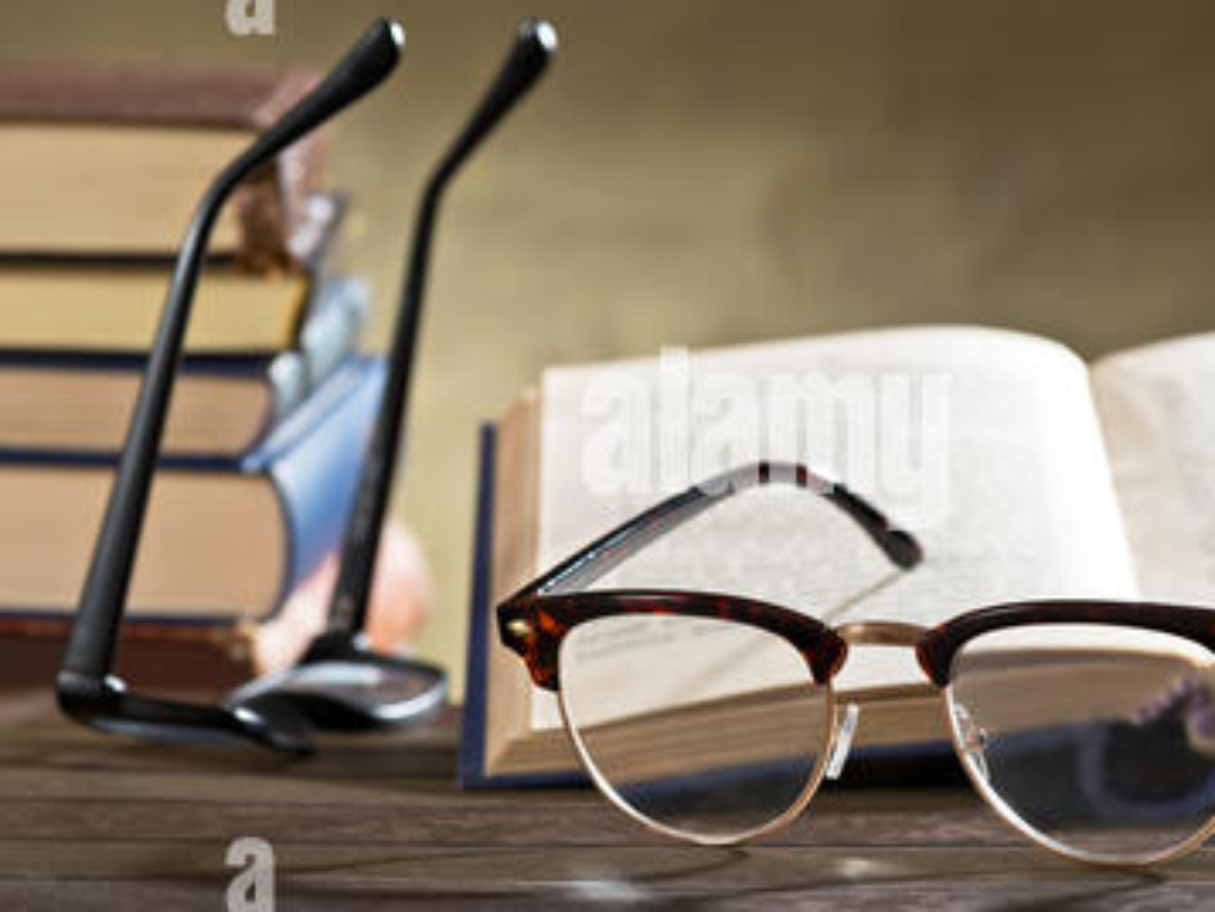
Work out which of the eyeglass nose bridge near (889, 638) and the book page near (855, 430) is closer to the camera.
eyeglass nose bridge
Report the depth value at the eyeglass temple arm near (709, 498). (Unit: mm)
567
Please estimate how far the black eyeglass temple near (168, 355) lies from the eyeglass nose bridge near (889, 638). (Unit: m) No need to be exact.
0.16
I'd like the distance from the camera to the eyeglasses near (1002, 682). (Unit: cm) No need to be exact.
51
